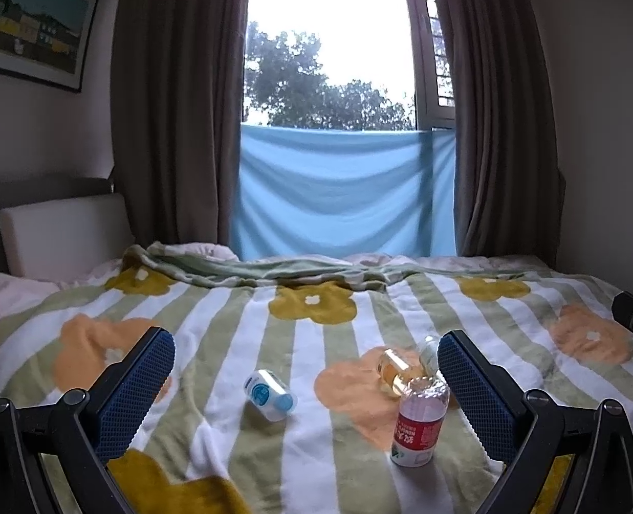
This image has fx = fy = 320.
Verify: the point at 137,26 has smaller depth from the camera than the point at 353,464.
no
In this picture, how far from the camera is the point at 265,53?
124.3 centimeters
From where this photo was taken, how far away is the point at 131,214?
117.7 centimeters
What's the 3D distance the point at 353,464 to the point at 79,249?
104.1 centimeters
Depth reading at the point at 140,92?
106.6 centimeters
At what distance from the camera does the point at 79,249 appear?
86.2 centimeters
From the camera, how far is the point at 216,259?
99.8 centimeters
